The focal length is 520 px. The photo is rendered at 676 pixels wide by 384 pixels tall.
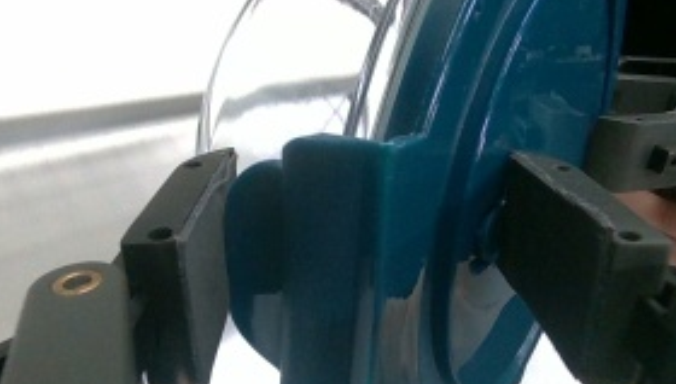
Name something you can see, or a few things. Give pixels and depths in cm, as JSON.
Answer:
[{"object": "teal lid", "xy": [503, 71], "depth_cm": 9.9}]

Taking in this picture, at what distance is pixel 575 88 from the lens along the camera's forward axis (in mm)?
155

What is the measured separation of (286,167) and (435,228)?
0.099 ft

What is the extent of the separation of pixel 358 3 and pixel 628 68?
0.189 m

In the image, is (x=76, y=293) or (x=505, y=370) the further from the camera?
(x=505, y=370)

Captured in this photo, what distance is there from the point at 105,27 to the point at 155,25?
60 mm

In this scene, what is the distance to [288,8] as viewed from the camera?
140 millimetres

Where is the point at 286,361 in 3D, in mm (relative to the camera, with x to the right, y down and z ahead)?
(-10, 32, 100)

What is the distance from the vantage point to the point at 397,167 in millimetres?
84

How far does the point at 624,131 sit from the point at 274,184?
0.386 ft

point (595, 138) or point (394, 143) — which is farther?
point (595, 138)

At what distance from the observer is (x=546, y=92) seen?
0.132 metres

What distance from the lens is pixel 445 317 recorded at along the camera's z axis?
109 millimetres

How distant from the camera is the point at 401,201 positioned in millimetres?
87

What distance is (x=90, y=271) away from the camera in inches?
2.95

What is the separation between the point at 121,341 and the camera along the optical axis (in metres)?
0.062

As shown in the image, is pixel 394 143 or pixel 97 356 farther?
pixel 394 143

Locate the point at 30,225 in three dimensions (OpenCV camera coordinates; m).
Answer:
(-0.194, 0.021, 0.327)
